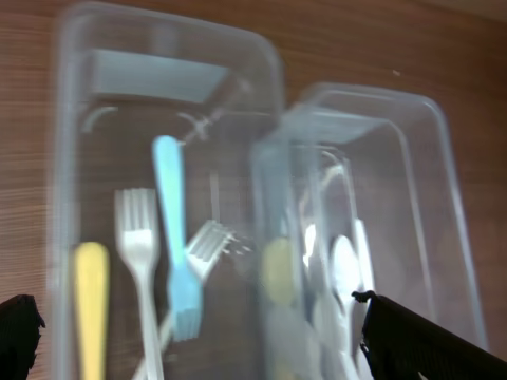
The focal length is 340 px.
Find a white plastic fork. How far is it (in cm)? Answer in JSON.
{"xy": [206, 246], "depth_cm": 28.5}
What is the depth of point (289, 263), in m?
0.305
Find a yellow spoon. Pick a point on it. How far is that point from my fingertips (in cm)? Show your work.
Where the fingertips would meet: at (200, 312), depth ≈ 9.5 cm
Yellow spoon: at (91, 269), depth ≈ 24.2 cm
Ahead = object depth − fingertip depth = 24.2 − 9.5 = 14.7 cm
Right of the fingertips ≈ -7.8 cm
Down from the fingertips ≈ 2.2 cm
Total distance = √(ahead² + right² + down²) = √(14.7² + (-7.8)² + 2.2²) = 16.8 cm
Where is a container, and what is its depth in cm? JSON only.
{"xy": [166, 74], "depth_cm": 25.0}
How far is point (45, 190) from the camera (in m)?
0.251
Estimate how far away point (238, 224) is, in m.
0.298
